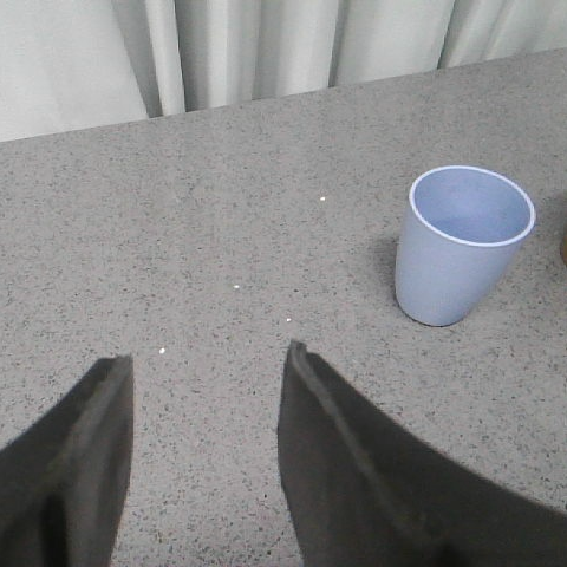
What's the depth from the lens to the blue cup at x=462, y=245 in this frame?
36 centimeters

